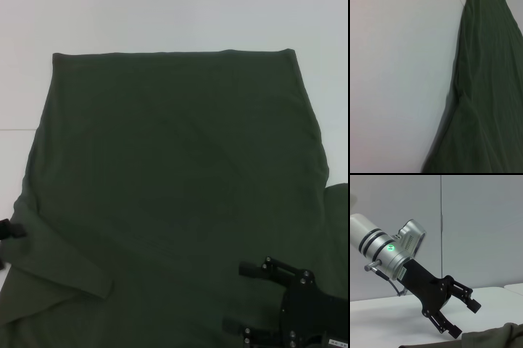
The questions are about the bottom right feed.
Please report the distance between the lens and the plain white wall seen at (495, 202).
35.4 inches
Distance of the cloth seen at (519, 346) from the lens?
18.9 inches
Find the real distance, not the image one, between pixel (390, 285) and the cloth seen at (519, 346).
17.5 inches
Pixel (397, 242) — depth?
23.2 inches
Camera distance of pixel (463, 203)?
34.0 inches
the depth at pixel (393, 190)?
30.9 inches
What's the depth of pixel (392, 330) in this frame?
23.4 inches
